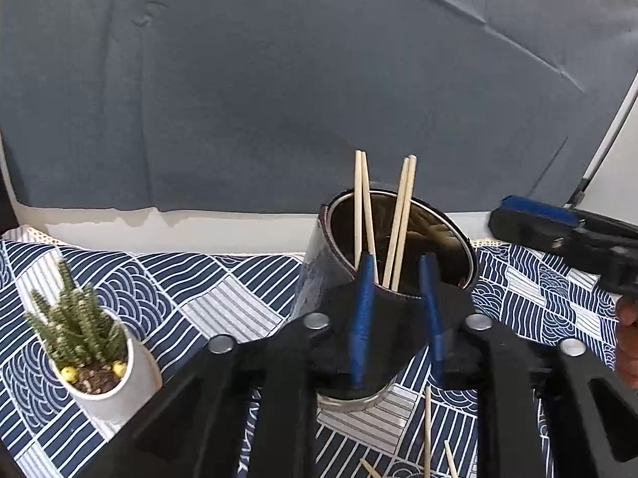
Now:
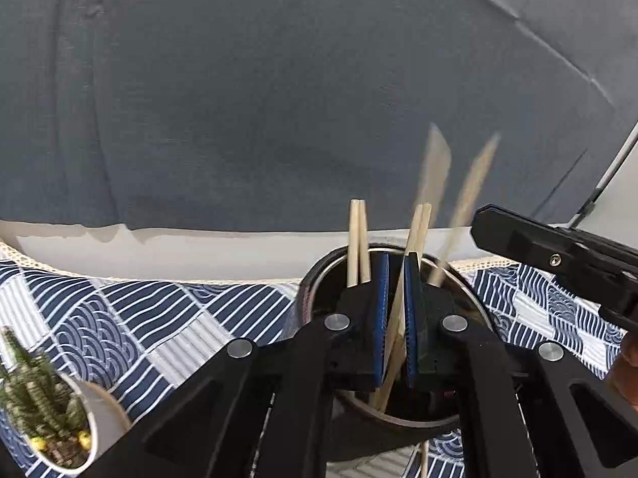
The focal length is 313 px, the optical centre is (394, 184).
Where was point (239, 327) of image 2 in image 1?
[260, 288]
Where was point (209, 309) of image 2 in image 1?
[235, 273]
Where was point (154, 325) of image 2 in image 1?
[186, 285]
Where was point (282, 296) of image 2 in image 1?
[298, 263]
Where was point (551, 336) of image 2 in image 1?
[544, 306]
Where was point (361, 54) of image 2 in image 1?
[357, 58]
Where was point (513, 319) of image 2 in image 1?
[505, 288]
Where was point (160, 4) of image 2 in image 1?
[199, 20]
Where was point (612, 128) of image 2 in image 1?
[592, 117]
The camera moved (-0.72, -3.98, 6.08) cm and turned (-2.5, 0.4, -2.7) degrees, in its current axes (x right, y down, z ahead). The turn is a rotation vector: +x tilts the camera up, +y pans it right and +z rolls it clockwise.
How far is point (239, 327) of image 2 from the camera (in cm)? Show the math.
In image 1: (260, 288)
Lens distortion: too large to triangulate
Estimated depth ≈ 23.3 cm
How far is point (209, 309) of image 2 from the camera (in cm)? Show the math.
In image 1: (235, 273)
Lens distortion: too large to triangulate
Estimated depth ≈ 22.9 cm
